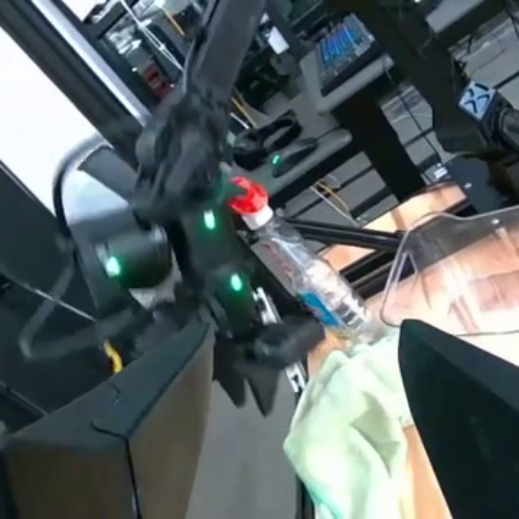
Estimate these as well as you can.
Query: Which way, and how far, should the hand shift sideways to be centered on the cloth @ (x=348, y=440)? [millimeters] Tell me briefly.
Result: Estimate: 69mm right.
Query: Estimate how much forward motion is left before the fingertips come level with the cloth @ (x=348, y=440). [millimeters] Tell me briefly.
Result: It's 280mm.
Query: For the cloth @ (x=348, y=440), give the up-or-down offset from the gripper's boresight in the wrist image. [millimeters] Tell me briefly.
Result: Moving 281mm down aligns it.
